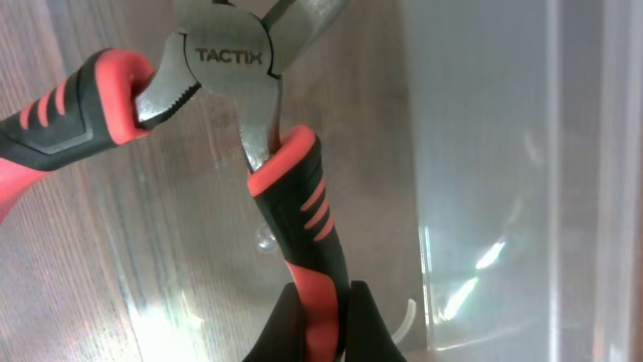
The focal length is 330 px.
[request] How much distance separates the camera from the spot at pixel (583, 299), in millimeters?
[reply] 192
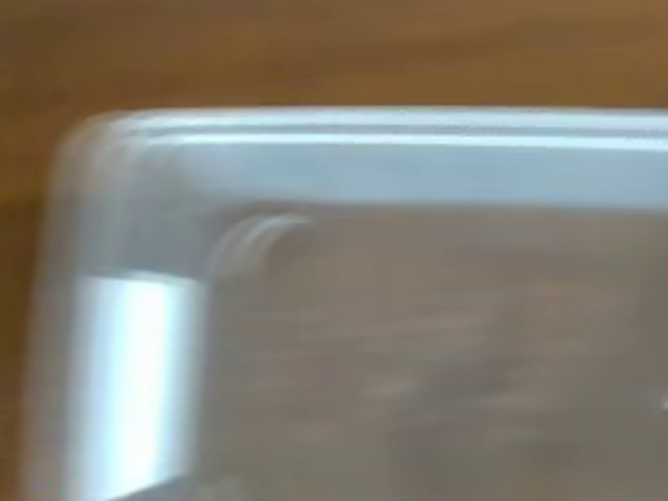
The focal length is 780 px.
[request] How much distance separates the camera from the spot at pixel (611, 111), in millimeters?
[reply] 332
